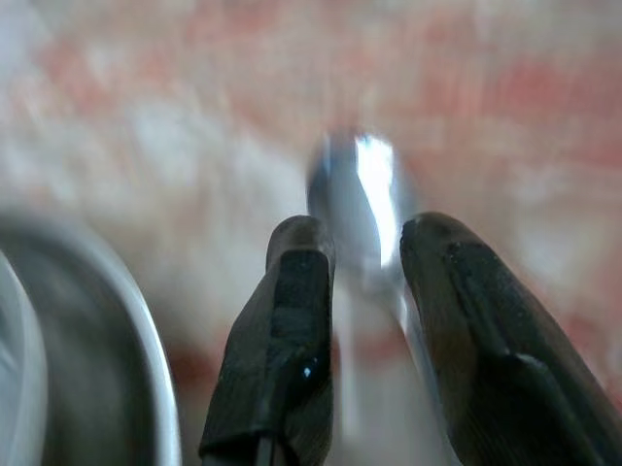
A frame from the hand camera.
Compare the point at (166, 174) with the spoon at (362, 189): which one is closer to the camera?

spoon at (362, 189)

Find the distance between the point at (159, 166) and the camera. (Unit: mm) Roughly is fine. Just the number.

175

If I drew a straight line from the spoon at (362, 189) to the point at (166, 174), how long would it be? (Unit: mm) Roughly is fine. Just the number.

92

Depth comparison between the point at (112, 112) and the point at (224, 237): which is farther?

point at (112, 112)

